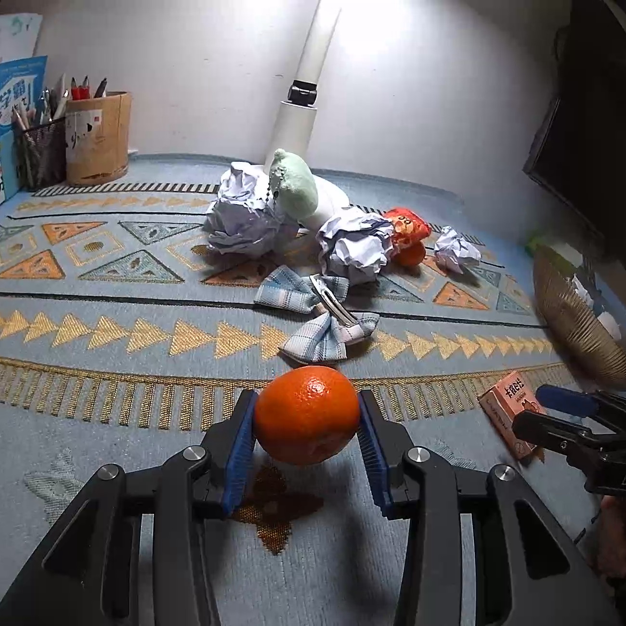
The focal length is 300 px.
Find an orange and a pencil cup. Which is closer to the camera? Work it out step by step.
Orange: pixel (307, 414), depth ≈ 9.3 cm
Pencil cup: pixel (97, 137), depth ≈ 23.8 cm
Depths: 9.3 < 23.8
Answer: orange
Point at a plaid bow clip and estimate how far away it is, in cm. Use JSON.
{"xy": [318, 322], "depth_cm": 18.1}
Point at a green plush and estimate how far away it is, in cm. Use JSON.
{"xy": [296, 186], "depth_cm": 17.9}
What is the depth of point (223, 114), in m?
0.33
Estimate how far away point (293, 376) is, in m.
0.10
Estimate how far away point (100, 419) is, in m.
0.11
